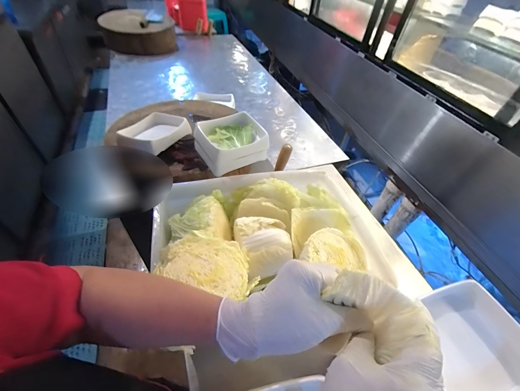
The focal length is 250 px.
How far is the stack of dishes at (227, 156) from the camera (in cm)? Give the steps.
Opposite edges: (198, 153), (264, 128)
Real size ≈ 18.3 cm
Apparent size = sqrt((264 - 198)^2 + (153 - 128)^2) = 71 px
Depth = focal length * real size / apparent size = 250 * 18.3 / 71 = 64.4 cm
